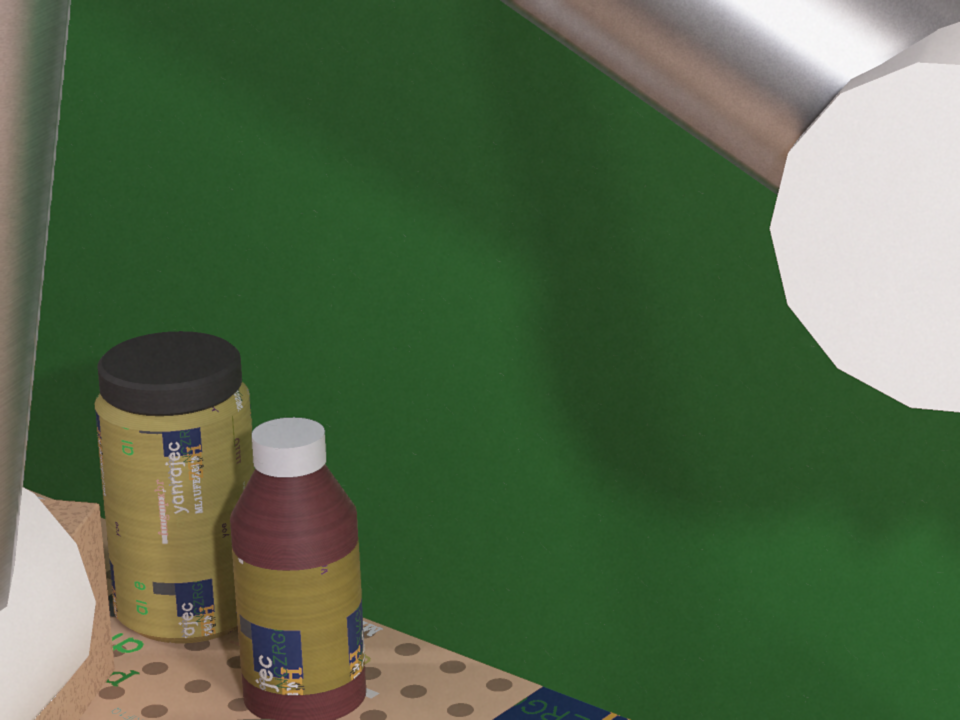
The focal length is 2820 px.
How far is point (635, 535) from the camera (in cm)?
134.7
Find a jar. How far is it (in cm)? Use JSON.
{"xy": [173, 480], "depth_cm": 121.7}
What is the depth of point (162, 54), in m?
1.45
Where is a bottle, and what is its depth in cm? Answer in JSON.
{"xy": [297, 580], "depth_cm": 116.0}
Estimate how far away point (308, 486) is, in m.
1.16
